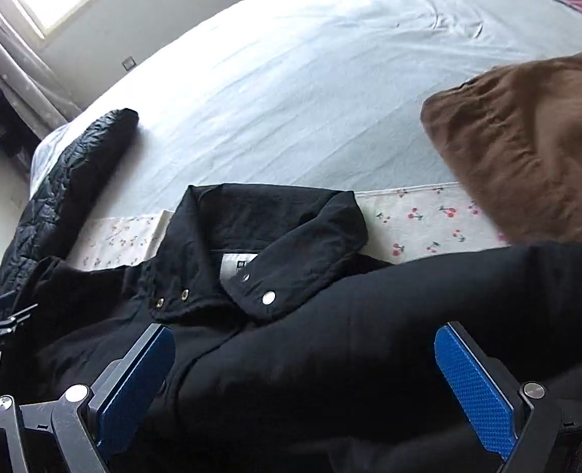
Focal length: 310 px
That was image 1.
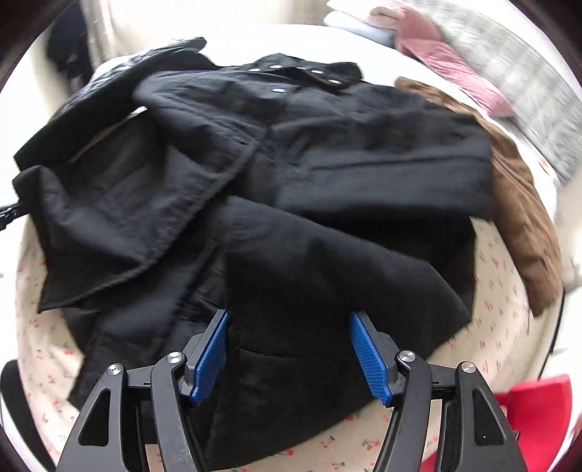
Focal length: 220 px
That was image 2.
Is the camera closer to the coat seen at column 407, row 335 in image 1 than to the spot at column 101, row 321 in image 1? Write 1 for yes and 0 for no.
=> 1
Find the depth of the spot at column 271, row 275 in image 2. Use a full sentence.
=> Judging by eye, the spot at column 271, row 275 in image 2 is 11cm from the camera.
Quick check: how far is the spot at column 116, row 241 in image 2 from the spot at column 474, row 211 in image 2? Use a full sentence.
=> distance from the spot at column 116, row 241 in image 2 to the spot at column 474, row 211 in image 2 is roughly 30cm
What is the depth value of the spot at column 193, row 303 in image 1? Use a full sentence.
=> The camera's distance to the spot at column 193, row 303 in image 1 comes out to 26cm.
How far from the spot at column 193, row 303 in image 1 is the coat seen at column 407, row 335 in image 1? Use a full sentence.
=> A string stretched from the coat seen at column 407, row 335 in image 1 to the spot at column 193, row 303 in image 1 would measure 18cm.
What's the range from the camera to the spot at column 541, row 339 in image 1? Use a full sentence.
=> The distance between the lens and the spot at column 541, row 339 in image 1 is 13cm.
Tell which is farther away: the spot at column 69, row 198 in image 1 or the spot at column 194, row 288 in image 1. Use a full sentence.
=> Comparing the spot at column 194, row 288 in image 1 and the spot at column 69, row 198 in image 1, the more distant object is the spot at column 69, row 198 in image 1.
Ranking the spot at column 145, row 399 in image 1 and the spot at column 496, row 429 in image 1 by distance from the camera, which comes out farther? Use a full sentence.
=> Depth comparison of the spot at column 145, row 399 in image 1 and the spot at column 496, row 429 in image 1: the farther is the spot at column 145, row 399 in image 1.
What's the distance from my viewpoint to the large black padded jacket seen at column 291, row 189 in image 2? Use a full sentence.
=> The large black padded jacket seen at column 291, row 189 in image 2 lies at roughly 18cm from the camera.
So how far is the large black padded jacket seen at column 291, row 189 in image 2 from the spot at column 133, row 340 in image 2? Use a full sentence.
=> Measured point to point, the large black padded jacket seen at column 291, row 189 in image 2 and the spot at column 133, row 340 in image 2 are 17cm apart.
